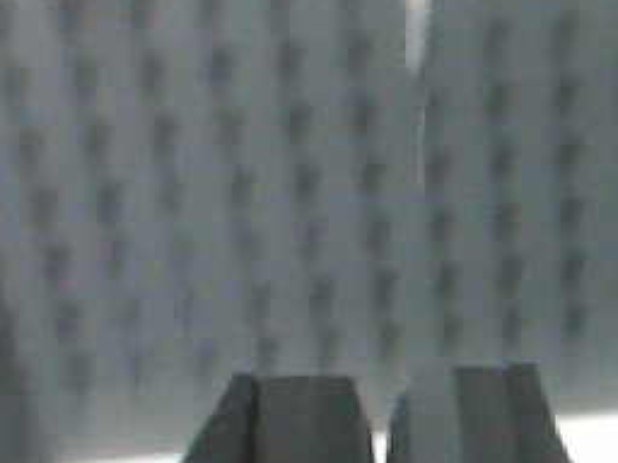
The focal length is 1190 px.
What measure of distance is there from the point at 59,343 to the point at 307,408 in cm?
20.6

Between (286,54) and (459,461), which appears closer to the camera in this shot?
(459,461)

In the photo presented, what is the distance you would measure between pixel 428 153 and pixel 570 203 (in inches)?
1.46

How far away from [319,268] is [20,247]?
0.235ft

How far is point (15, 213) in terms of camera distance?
28.7 centimetres

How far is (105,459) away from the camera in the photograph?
0.317 meters

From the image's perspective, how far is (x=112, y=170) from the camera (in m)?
0.282

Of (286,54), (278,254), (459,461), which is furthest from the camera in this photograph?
(278,254)

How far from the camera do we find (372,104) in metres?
0.273

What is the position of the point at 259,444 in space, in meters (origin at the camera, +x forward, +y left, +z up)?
(0.101, 0.004, -0.018)

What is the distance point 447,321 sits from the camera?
299 mm

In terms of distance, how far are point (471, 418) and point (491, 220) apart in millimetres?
189

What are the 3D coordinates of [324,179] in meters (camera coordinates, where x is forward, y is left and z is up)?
(0.282, -0.004, 0.012)

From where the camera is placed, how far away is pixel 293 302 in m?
0.297

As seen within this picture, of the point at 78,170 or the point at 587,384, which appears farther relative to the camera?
the point at 587,384

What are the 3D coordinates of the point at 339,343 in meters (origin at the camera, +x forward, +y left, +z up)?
(0.302, -0.008, -0.028)

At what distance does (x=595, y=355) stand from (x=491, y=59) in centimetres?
8.4

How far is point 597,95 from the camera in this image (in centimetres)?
27.1

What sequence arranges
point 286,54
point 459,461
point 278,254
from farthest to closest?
1. point 278,254
2. point 286,54
3. point 459,461

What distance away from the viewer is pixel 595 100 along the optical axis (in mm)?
271

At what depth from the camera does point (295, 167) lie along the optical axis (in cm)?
28.1

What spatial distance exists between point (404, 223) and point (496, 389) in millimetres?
183

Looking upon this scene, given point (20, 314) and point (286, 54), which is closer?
point (286, 54)
